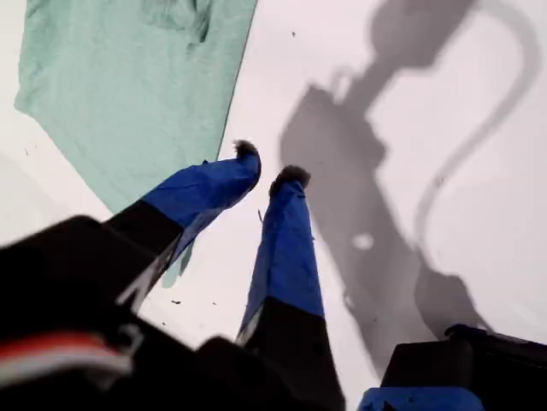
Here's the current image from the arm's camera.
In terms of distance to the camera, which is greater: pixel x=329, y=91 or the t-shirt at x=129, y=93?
The t-shirt at x=129, y=93
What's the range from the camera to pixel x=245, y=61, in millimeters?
Approx. 288 mm
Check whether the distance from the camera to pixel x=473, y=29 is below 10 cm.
No
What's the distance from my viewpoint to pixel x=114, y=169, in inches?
Approx. 14.6 in
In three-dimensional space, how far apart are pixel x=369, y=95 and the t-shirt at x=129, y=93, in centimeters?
Approx. 19.7 cm
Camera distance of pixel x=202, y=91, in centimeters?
Approx. 30.8 cm
